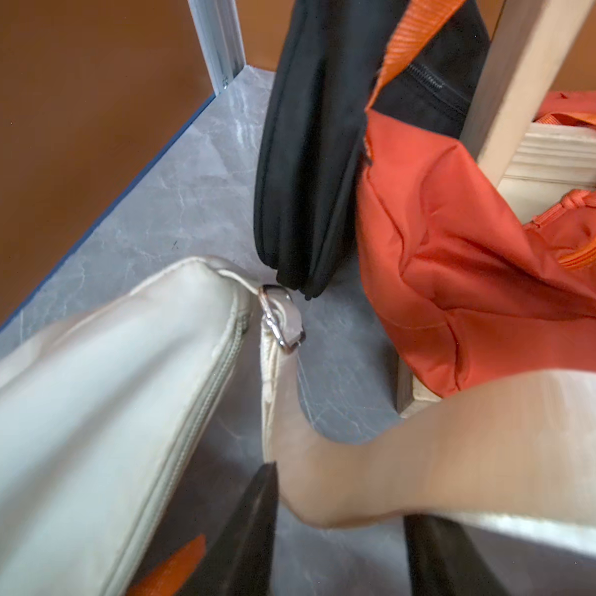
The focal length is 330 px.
**Question:** How far past the fingertips, in the pointing direction, is the black bag located at (314, 154), in cm?
**Answer:** 6.9 centimetres

**Question:** Estimate how far the black bag located at (314, 154) sits to the left or right of the gripper tips. (in cm)
**Answer:** left by 1.0 centimetres

